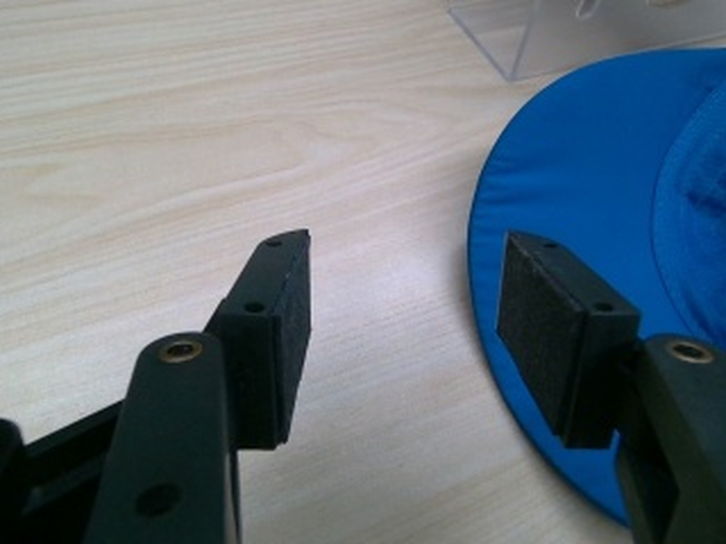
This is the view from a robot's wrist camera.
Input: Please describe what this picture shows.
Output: The picture shows the two black jaws of a gripper above a light wood-grain surface, with a round blue fabric item resembling a hat on the right and part of a clear plastic object at the top.
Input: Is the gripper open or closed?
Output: The gripper is open.
Input: Looking at this photo, is the surface at x=282, y=103 or the blue brim near x=618, y=171 farther from where the picture was taken?
Output: The more distant is the surface at x=282, y=103.
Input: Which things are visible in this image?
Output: A black two-jawed gripper, a blue fabric item resembling a hat, a clear plastic object and a light wood-grain surface are visible.
